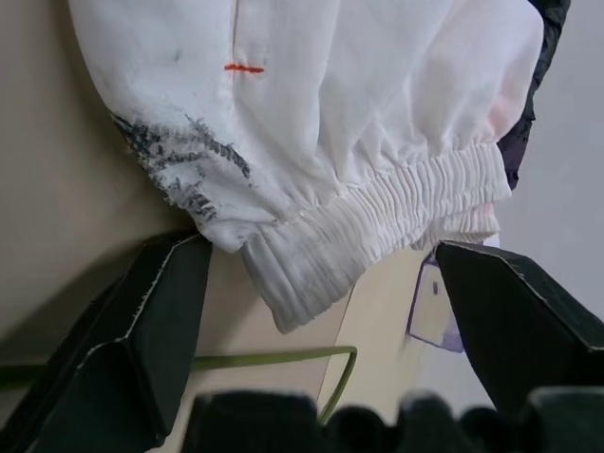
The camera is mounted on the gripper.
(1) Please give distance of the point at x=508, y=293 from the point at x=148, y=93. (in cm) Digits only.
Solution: 7.5
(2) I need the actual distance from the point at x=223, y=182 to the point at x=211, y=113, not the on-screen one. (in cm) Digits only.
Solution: 1.4
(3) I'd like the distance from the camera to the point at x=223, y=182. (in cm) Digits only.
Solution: 7.6
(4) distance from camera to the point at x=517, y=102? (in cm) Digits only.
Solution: 14.5
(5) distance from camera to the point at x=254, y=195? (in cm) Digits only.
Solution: 8.2
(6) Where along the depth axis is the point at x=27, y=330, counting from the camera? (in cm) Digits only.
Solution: 6.9
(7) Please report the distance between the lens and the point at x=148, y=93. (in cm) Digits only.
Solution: 6.2
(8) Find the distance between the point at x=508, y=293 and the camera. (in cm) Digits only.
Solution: 7.1
